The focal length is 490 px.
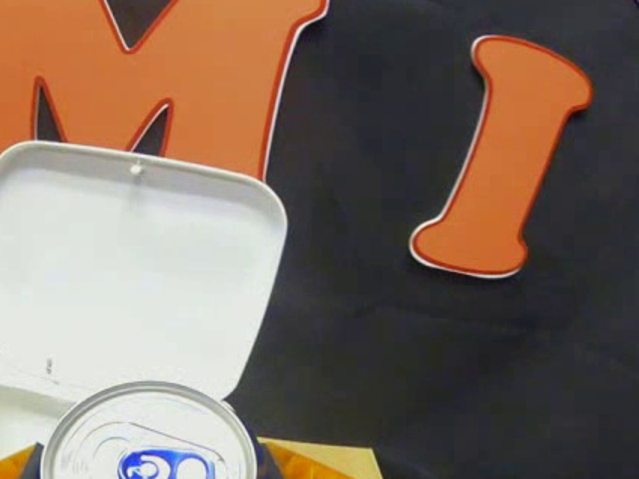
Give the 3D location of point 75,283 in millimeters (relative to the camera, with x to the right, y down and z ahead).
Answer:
(-152, 32, 274)

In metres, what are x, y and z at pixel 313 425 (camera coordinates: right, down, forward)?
(0.008, 0.291, 0.633)

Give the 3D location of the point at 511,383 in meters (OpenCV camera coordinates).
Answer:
(0.287, 0.216, 0.615)

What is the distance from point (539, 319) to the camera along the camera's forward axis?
58.1cm

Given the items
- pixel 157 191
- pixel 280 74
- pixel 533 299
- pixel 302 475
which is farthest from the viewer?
pixel 533 299

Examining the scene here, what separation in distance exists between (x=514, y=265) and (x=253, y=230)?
38.1 centimetres

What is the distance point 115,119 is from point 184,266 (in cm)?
21.3

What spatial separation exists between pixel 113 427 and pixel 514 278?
0.53m

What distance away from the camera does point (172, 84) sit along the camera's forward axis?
395 mm

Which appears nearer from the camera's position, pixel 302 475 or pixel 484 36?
pixel 302 475

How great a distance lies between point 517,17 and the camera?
0.41 m

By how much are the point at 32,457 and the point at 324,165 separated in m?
0.39

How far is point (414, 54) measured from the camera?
1.389 feet

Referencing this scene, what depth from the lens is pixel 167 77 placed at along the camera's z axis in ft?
1.28

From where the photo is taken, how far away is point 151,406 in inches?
4.79

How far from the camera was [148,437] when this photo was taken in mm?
116

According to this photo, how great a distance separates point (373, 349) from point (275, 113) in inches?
13.18

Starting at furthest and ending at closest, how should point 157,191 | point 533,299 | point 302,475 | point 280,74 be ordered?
1. point 533,299
2. point 280,74
3. point 157,191
4. point 302,475

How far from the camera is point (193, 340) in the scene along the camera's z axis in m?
0.30

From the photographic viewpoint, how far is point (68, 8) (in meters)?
0.34

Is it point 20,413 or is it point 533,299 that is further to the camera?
point 533,299
